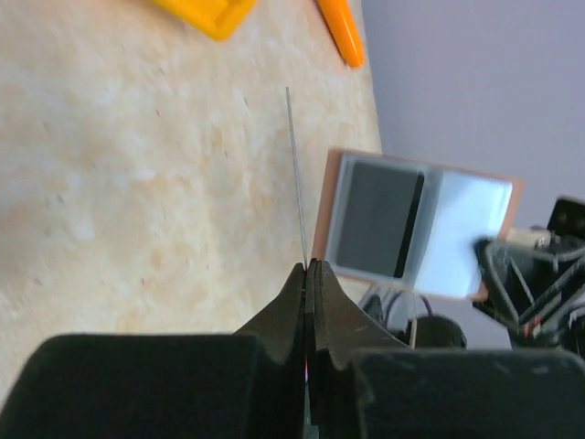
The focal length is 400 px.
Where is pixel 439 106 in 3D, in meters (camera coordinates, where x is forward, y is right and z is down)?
(0.681, 0.259, -0.199)

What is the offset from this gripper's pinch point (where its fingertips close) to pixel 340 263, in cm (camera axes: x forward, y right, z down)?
(17.4, 3.2, 1.7)

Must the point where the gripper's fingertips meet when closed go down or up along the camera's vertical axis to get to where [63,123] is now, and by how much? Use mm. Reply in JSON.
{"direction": "up", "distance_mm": 72}

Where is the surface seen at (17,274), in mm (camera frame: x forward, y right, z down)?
(201, -136, 27)

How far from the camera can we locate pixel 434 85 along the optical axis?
0.67 meters

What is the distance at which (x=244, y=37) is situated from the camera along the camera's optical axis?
36.7 cm

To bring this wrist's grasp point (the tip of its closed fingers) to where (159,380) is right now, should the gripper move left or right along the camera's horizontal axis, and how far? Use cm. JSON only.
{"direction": "left", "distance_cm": 1.9}

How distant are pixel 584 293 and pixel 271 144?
31.7cm

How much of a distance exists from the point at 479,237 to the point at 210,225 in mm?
212

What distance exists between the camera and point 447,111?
0.68 m

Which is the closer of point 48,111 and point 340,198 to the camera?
point 48,111

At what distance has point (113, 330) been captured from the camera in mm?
244

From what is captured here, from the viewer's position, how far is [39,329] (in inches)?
8.23

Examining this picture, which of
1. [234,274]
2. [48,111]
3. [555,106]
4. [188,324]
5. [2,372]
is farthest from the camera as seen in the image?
[555,106]

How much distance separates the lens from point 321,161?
49.2 centimetres

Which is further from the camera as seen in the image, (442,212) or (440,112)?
(440,112)

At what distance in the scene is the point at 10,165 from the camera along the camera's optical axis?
20.0 centimetres

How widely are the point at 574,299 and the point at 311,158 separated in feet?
0.98

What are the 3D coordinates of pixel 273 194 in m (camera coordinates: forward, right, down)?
(0.397, -0.018, -0.025)

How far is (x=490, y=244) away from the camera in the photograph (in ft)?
0.97

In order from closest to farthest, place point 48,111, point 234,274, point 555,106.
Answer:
point 48,111
point 234,274
point 555,106

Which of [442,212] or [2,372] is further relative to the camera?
[442,212]

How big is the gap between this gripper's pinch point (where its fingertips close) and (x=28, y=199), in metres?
0.16

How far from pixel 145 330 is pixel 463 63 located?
2.065ft

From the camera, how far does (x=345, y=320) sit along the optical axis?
93mm

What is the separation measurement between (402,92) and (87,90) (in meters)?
0.58

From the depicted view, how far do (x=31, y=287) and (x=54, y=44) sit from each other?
0.13 m
